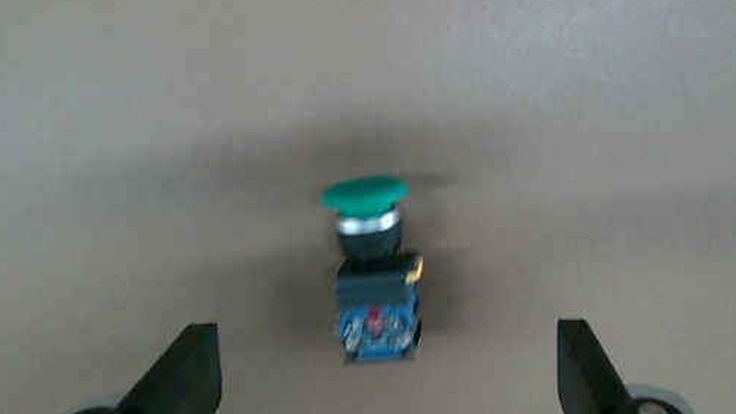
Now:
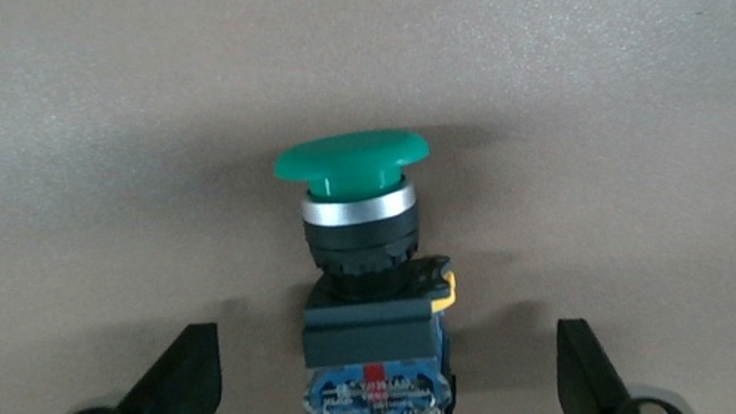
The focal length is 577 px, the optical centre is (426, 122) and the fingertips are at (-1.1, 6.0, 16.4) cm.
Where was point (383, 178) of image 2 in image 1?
[381, 208]
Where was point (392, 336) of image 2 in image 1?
[385, 294]
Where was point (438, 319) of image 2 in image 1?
[411, 286]
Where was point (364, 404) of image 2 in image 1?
[368, 332]
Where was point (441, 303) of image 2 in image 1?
[412, 277]
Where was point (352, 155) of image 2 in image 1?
[363, 194]
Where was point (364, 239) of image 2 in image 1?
[369, 242]
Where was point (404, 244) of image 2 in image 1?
[392, 244]
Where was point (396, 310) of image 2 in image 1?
[388, 279]
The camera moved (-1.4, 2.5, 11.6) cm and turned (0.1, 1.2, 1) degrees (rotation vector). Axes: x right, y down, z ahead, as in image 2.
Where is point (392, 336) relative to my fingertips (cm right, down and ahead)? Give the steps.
Same point in image 1: (385, 294)
Lens distortion: small
With the camera's turn undone = (385, 294) rotated by (-0.1, -1.2, -1) degrees = (376, 296)
Parallax in y = 296 - 336 = -40 px
Pixels from centre = 296 - 122 = 174 px
Depth = (focal length * move down - pixels from centre * move ahead) / parallax = (577 * 2.5 - 174 * 11.6) / (-40) = (1442.5 - 2018.4) / (-40) = -575.9 / (-40) = 14.4 cm
Right of the camera = (x - centre x) * depth / focal length = (392 - 426) * 14.4 / 577 = -0.8 cm
Down from the camera = (y - centre y) * depth / focal length = (336 - 122) * 14.4 / 577 = 5.3 cm
From the fingertips = (right, down, depth) - fingertips = (-0.8, 5.3, 14.4) - (-1.1, 6.0, 16.4) = (0.3, -0.7, -2.0) cm
If I closed now, would that point be between the fingertips? yes
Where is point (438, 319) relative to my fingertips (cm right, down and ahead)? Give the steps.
Same point in image 1: (411, 286)
Lens distortion: small
With the camera's turn undone = (411, 286) rotated by (-0.1, -1.2, -1) degrees = (402, 288)
Parallax in x = 402 - 438 = -36 px
Pixels from centre = 402 - 426 = -24 px
Depth = (focal length * move right - pixels from centre * move ahead) / parallax = (577 * (-1.4) - (-24) * 11.6) / (-36) = (-807.8 - (-278.4)) / (-36) = -529.4 / (-36) = 14.7 cm
Right of the camera = (x - centre x) * depth / focal length = (438 - 426) * 14.7 / 577 = 0.3 cm
Down from the camera = (y - centre y) * depth / focal length = (319 - 122) * 14.7 / 577 = 5.0 cm
From the fingertips = (right, down, depth) - fingertips = (0.3, 5.0, 14.7) - (-1.1, 6.0, 16.4) = (1.4, -1.0, -1.7) cm
If I closed now, would that point be between the fingertips? maybe
